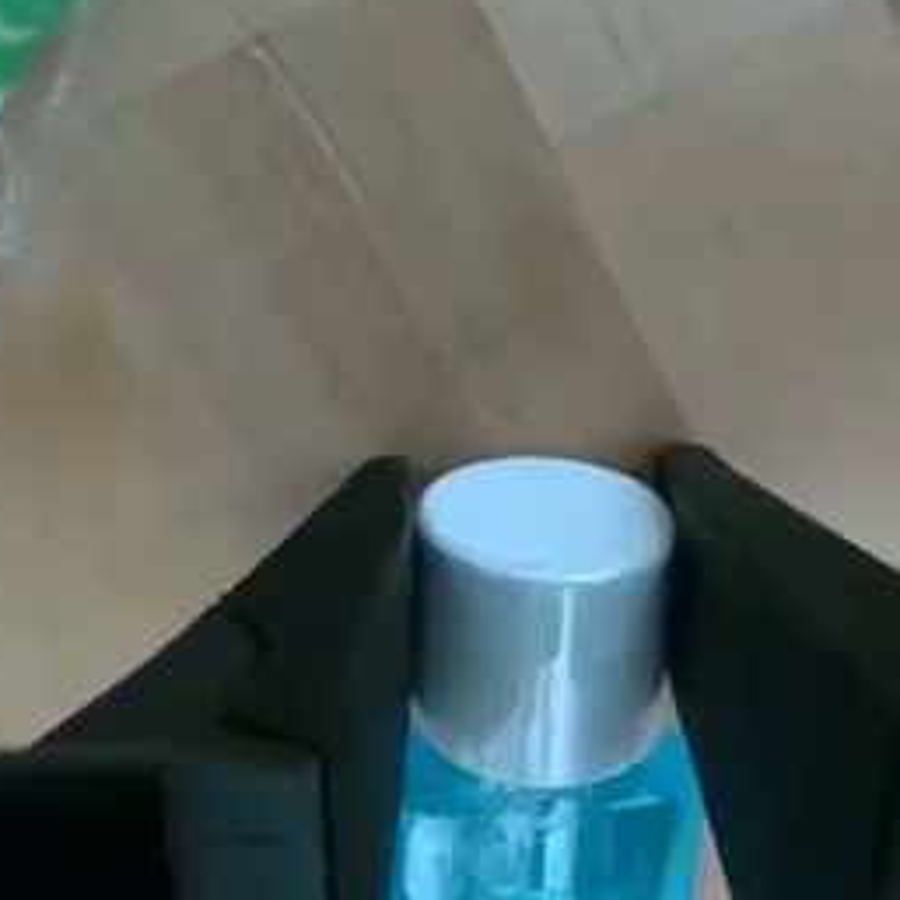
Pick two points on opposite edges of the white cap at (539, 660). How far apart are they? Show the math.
Real size ≈ 2.7 cm
Edges: (534, 786), (548, 461)
Size in pixels = √((548 - 534)² + (786 - 461)²) = 325 px
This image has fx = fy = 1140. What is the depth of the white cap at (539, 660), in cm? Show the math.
Distance from the camera = focal length × real size / size in pixels = 1140 × 2.7 / 325 = 9.5 cm
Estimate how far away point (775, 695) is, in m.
0.079
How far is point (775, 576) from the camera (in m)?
0.081
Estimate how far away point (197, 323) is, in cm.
10.1
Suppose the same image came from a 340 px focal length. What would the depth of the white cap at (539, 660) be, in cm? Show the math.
Distance from the camera = focal length × real size / size in pixels = 340 × 2.7 / 325 = 2.8 cm
